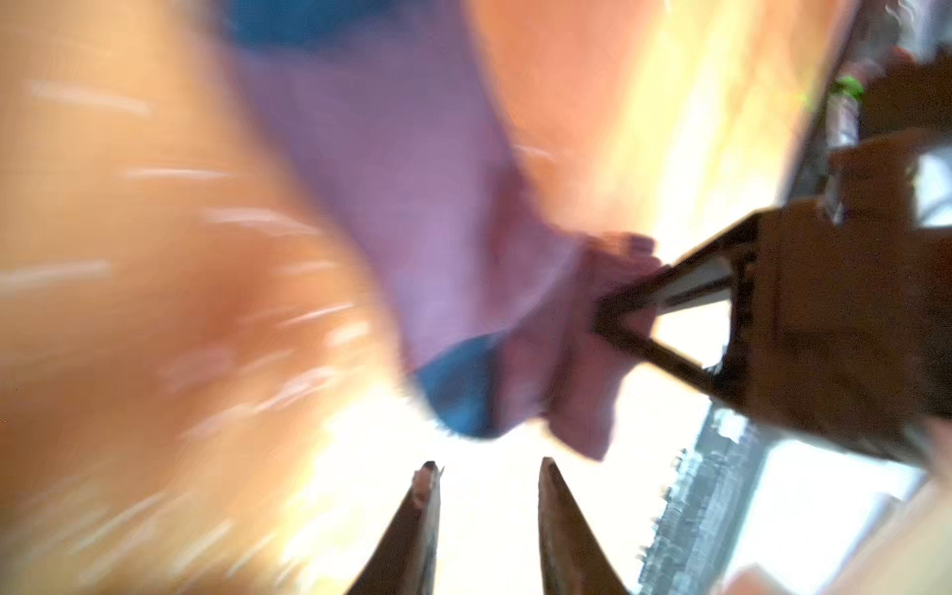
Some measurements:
**Could you estimate how far the purple sock at x=412, y=206 is from the camera?**
14.1 centimeters.

**Please check if the fingers are aligned to the purple sock at x=412, y=206 within 3 centimeters. (Y/N)**
N.

